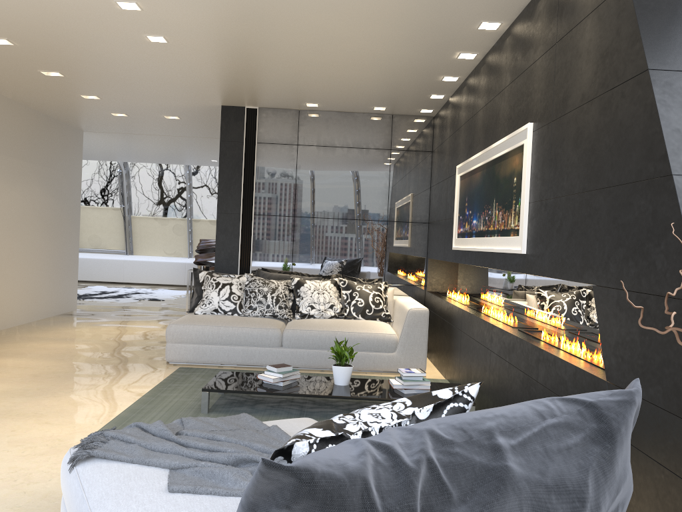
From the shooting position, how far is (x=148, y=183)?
14.8m

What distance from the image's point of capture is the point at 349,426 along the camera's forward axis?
1358 mm

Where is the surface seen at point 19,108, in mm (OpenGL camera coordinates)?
(-4143, 1902, -7615)

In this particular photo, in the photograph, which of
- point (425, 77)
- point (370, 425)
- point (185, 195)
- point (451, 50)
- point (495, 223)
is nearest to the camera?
point (370, 425)

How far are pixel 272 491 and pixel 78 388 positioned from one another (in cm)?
450

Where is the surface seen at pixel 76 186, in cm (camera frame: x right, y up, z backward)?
(-422, 111, -941)

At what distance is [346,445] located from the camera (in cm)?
109

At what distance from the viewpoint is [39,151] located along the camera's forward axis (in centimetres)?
819

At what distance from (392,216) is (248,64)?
8.79ft

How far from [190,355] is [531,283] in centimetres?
333

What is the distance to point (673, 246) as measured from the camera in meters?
2.09

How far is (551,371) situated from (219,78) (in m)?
4.40

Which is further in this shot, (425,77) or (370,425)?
(425,77)

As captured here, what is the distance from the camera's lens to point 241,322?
6.00m

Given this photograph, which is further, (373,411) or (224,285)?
(224,285)

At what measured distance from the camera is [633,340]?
7.63 ft

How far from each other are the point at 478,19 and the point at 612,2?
5.26 feet

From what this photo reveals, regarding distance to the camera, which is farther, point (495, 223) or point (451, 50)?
point (451, 50)

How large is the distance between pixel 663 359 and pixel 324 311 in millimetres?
4560

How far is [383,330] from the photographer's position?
6.00m

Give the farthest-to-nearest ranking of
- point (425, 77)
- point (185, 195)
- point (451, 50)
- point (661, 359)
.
point (185, 195) > point (425, 77) > point (451, 50) > point (661, 359)

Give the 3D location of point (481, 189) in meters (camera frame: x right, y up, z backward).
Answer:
(1.13, 0.54, -4.78)

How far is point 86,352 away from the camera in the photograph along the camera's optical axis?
6317mm
